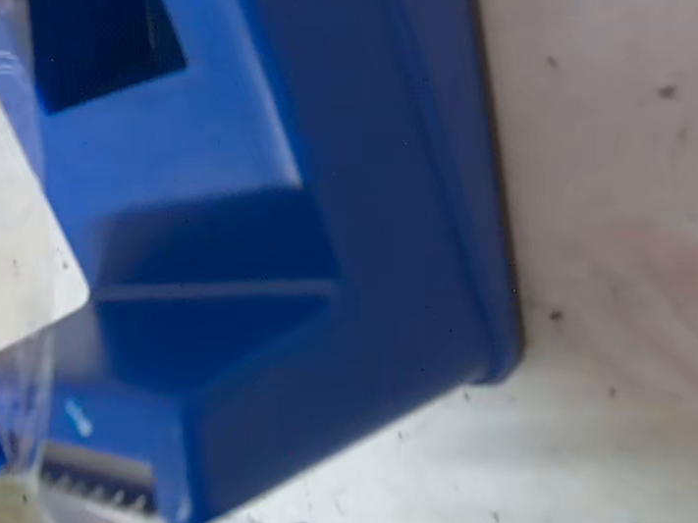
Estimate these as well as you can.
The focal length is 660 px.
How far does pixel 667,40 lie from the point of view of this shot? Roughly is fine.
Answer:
Around 9 centimetres.
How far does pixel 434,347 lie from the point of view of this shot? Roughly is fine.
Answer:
Around 9 centimetres.
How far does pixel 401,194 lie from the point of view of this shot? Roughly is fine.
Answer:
Around 9 centimetres.
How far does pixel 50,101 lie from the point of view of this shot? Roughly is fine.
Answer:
Around 9 centimetres.
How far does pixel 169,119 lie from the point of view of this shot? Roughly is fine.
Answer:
Around 8 centimetres.
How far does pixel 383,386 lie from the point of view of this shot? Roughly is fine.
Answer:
Around 9 centimetres.
